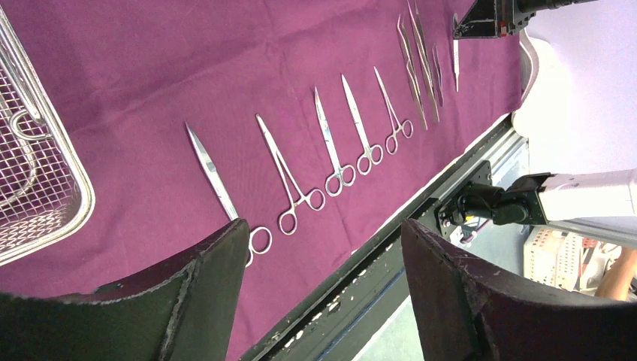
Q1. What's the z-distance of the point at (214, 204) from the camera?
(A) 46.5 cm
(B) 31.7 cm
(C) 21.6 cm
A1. B

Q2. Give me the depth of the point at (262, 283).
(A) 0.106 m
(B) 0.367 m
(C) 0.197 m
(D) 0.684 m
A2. B

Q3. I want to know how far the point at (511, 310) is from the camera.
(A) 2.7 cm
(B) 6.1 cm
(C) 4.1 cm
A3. B

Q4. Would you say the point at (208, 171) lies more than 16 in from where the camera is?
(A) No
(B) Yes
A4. A

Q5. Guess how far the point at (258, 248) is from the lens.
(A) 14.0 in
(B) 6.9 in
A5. A

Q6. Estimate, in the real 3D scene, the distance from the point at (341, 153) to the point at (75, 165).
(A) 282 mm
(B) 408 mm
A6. A

